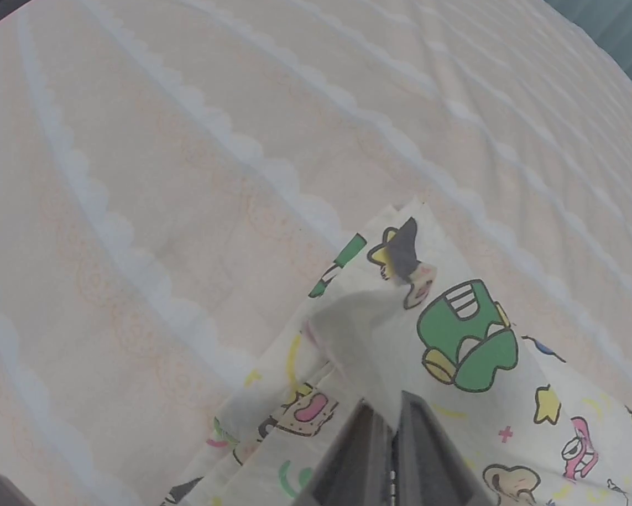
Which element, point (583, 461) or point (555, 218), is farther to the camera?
point (555, 218)

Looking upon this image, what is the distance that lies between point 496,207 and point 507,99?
14.6 centimetres

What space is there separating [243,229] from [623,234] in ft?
1.072

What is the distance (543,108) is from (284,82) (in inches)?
10.65

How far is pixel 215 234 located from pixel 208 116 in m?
0.076

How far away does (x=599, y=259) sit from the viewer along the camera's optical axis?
157mm

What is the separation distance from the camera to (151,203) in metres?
0.135

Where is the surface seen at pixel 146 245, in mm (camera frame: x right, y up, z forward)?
(-78, 3, 127)

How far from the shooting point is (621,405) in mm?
105

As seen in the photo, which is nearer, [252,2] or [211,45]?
[211,45]

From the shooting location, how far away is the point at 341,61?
0.193 metres

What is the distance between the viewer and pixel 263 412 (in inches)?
4.19

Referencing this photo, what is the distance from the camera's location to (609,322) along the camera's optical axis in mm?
137

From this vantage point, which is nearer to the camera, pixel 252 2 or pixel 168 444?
pixel 168 444

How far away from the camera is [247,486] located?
0.087 m

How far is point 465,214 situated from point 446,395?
0.104 meters

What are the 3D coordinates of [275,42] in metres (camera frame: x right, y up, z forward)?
(-0.039, 0.158, 0.193)

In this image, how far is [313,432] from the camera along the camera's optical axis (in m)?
0.102

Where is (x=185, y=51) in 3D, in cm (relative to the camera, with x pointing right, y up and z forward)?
(-10.1, 14.1, 17.9)

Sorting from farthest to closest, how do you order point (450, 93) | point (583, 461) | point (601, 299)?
point (450, 93) → point (601, 299) → point (583, 461)

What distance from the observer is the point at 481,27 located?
279mm

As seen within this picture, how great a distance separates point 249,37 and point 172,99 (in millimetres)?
84

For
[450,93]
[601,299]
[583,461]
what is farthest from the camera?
[450,93]
